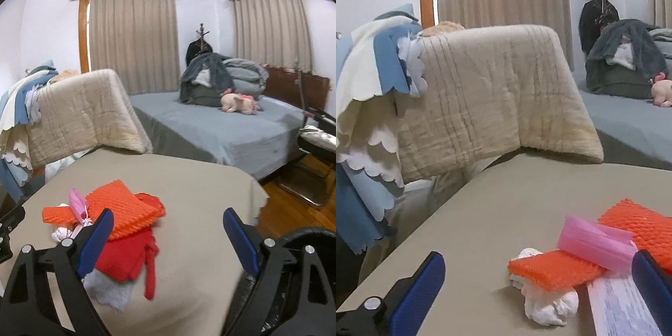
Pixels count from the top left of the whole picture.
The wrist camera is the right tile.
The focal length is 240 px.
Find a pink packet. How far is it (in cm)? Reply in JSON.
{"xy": [597, 243], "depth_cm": 21.8}
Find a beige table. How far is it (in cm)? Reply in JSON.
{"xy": [476, 215], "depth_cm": 37.8}
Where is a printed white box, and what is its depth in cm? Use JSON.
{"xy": [624, 325], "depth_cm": 16.4}
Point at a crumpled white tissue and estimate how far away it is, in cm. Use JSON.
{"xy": [550, 305], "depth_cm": 20.4}
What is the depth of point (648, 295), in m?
0.090
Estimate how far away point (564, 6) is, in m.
2.127
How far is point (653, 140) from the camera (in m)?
0.713
